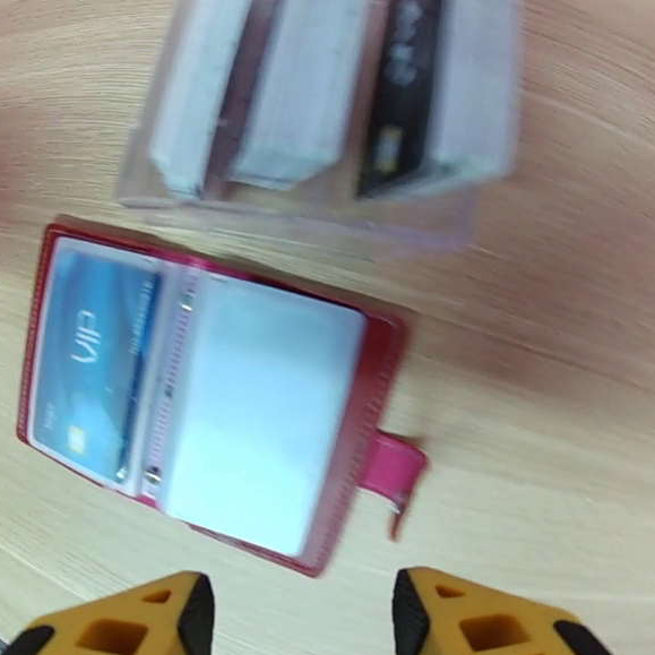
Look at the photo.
To set a cup at the far right of the pair in the image, next to which object should it go, the red wallet or the black VIP card at pixel (x=396, y=146)?
[A] the red wallet
[B] the black VIP card
=> B
Sweeping your eyes left to right across the picture, which one do you see second, the black VIP card at pixel (x=396, y=146) or the red wallet?
[A] the red wallet
[B] the black VIP card
=> B
Calling sorted(objects, key=lambda o: o.y) on pixel coordinates with y pointing down, which is first, the black VIP card at pixel (x=396, y=146) or the red wallet?
[A] the red wallet
[B] the black VIP card
=> B
Sharing only one half of the picture, right or left, which half would mostly leave out the blue VIP credit card at pixel (x=101, y=302)?
[A] right
[B] left
=> A
When handing tools across in bottom-to-top image order, which of the black VIP card at pixel (x=396, y=146) or the red wallet passes over first?
[A] the red wallet
[B] the black VIP card
=> A
Should a planner that only sees the right half of the picture be able to grasp the blue VIP credit card at pixel (x=101, y=302)?
[A] yes
[B] no
=> B
